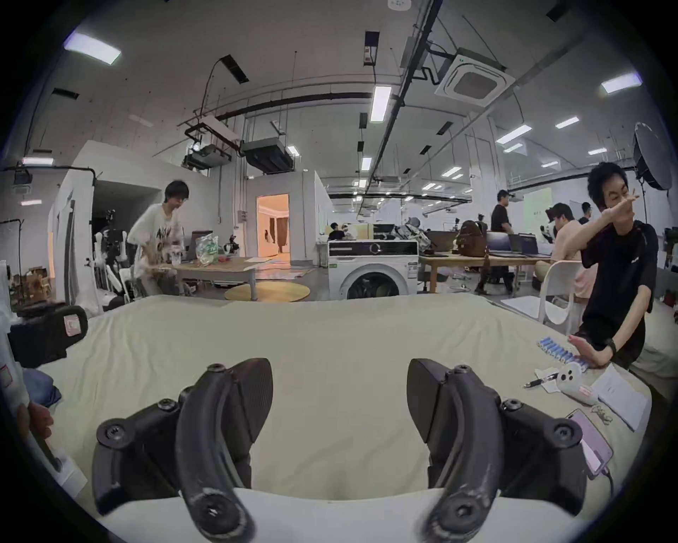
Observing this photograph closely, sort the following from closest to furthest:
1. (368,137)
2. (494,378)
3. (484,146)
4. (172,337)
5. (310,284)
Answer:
(494,378), (172,337), (310,284), (484,146), (368,137)

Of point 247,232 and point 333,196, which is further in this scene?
point 333,196

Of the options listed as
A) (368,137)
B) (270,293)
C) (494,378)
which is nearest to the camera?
(494,378)

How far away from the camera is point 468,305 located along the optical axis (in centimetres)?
77.2

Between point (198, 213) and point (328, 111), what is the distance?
508.7 centimetres

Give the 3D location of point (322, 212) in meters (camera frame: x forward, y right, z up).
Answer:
(7.040, -0.593, 2.132)

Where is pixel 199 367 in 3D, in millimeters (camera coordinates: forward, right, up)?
(377, -339, -232)

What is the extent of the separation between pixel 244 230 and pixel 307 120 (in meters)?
4.329

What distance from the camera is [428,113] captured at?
4.879 metres

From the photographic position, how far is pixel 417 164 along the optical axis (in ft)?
24.456

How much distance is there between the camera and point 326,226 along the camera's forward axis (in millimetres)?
7490

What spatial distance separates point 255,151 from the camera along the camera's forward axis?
14.325 ft

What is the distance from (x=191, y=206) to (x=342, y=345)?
586.0 cm

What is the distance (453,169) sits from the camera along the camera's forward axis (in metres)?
6.016

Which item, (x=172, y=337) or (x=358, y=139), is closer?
(x=172, y=337)

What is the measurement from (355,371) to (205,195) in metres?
6.422

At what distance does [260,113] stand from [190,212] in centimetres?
374.5

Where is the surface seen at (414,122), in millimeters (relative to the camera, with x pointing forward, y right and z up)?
(5577, 2687, 5353)

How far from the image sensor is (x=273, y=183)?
5841 mm

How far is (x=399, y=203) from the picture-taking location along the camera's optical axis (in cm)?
737.2

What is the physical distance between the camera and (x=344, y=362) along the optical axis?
0.447 m

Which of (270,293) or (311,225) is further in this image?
(311,225)

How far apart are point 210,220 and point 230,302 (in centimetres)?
554.2
